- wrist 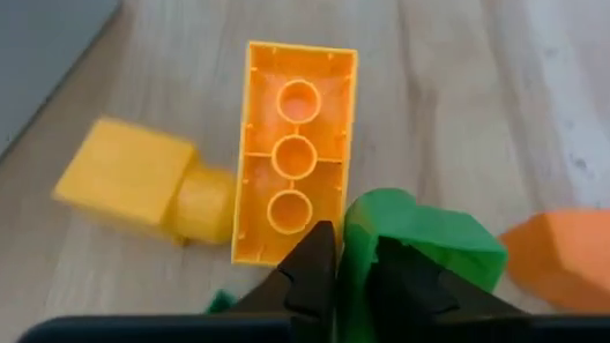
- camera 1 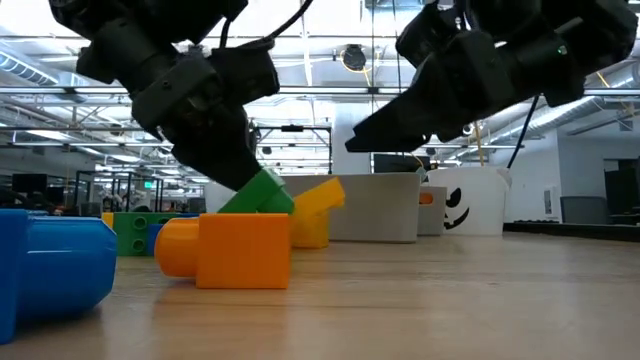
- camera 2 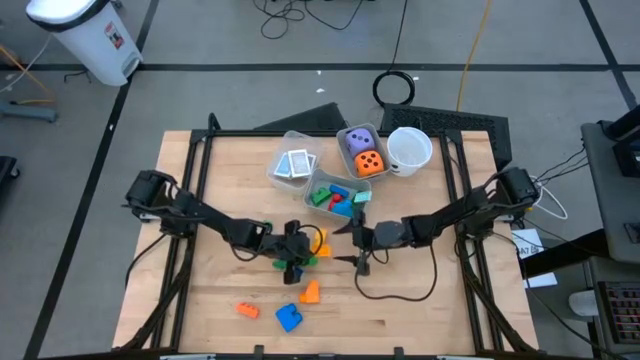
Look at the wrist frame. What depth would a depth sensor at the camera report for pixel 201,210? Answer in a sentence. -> Pixel 201,210 sits about 5.1 inches away.
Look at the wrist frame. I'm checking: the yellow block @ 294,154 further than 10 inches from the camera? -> no
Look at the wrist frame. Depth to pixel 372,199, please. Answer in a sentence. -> It's about 4.1 inches away.
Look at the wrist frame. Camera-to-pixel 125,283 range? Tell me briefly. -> About 5.6 inches.
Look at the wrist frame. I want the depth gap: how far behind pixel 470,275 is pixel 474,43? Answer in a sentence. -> The gap is 4.3 inches.
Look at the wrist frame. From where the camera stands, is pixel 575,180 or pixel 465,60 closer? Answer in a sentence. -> Pretty sure it's pixel 575,180.
